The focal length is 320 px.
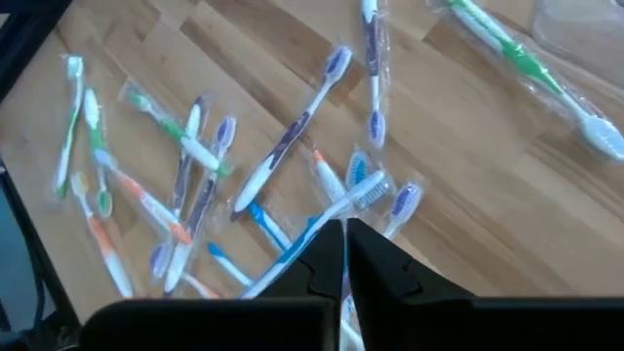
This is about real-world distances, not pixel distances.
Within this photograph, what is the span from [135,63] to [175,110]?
4.03 inches

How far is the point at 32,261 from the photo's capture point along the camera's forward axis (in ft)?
1.275

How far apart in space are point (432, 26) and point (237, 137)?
20.1cm

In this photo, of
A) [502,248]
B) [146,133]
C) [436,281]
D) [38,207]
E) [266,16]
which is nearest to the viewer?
[436,281]

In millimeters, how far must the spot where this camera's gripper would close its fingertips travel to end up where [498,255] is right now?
159

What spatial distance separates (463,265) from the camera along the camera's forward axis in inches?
8.74

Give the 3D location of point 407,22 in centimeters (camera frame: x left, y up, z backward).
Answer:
(-7.6, 13.1, -27.1)

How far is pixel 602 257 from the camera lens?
0.195m

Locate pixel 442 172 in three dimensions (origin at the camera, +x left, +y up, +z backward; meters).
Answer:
(-0.093, 0.002, -0.239)

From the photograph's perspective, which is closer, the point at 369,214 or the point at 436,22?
the point at 369,214

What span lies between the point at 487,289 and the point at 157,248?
0.283m

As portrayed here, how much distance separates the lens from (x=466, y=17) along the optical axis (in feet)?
0.811

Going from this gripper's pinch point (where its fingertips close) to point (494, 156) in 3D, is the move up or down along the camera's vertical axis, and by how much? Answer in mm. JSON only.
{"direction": "up", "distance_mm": 32}

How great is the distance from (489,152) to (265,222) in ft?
0.617

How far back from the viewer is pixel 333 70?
0.287m

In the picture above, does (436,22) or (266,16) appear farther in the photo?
(266,16)

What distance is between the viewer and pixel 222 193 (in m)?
0.302

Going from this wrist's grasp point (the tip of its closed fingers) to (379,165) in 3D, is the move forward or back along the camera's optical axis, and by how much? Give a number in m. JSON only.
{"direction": "forward", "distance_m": 0.147}

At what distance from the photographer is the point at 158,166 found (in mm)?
341

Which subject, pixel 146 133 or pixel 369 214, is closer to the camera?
pixel 369 214

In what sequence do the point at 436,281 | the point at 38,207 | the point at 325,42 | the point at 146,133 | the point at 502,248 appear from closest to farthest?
the point at 436,281 → the point at 502,248 → the point at 325,42 → the point at 146,133 → the point at 38,207

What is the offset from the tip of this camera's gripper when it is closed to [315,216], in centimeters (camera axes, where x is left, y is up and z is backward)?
(1.3, -1.6, -15.1)

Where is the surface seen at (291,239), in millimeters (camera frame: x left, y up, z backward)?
(23, -55, -269)

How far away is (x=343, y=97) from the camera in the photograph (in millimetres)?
279

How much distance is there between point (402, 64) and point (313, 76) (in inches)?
3.16

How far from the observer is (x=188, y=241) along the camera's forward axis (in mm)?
288

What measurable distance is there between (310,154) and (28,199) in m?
0.403
